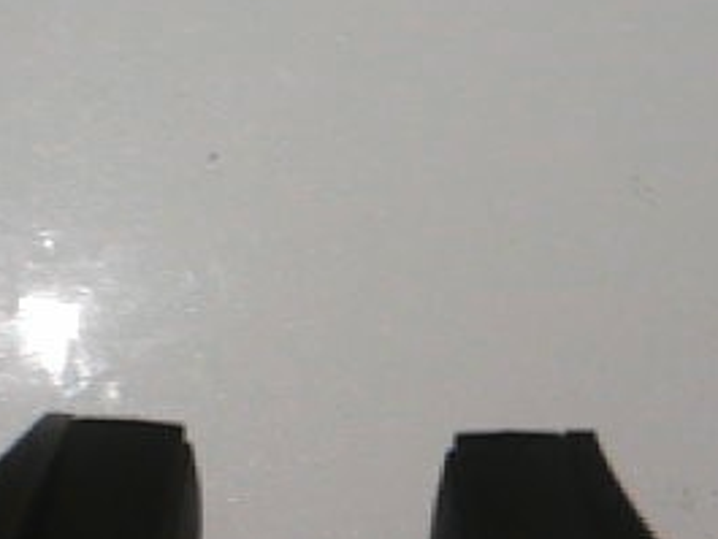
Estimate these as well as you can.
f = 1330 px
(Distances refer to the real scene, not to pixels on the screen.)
* **Distance (the spot at <410, 207>, the spot at <513, 402>):** 86 mm
* **depth reading for the spot at <513, 402>:** 474 mm
* **distance between the spot at <608, 507> and the spot at <505, 220>:** 403 mm
